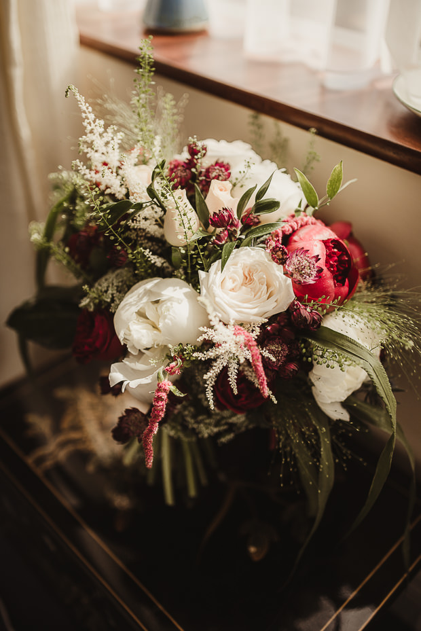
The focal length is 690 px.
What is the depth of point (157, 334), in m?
0.705
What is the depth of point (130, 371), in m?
0.721
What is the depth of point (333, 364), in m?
0.713
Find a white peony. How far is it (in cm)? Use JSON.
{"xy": [154, 331], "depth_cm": 70.7}
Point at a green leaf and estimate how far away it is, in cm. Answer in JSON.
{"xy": [382, 392], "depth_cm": 68.9}
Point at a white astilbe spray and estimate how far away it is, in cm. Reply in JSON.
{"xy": [100, 151], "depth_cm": 74.5}
